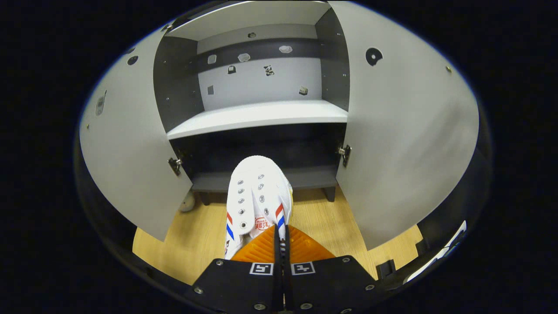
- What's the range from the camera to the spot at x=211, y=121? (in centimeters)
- 32.0cm
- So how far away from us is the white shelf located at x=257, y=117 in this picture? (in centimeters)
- 29.9cm
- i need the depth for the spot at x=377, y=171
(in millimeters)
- 201mm
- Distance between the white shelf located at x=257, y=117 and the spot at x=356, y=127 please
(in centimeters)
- 21.7cm
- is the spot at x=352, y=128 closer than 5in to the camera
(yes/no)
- no
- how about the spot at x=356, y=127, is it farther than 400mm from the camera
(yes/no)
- no
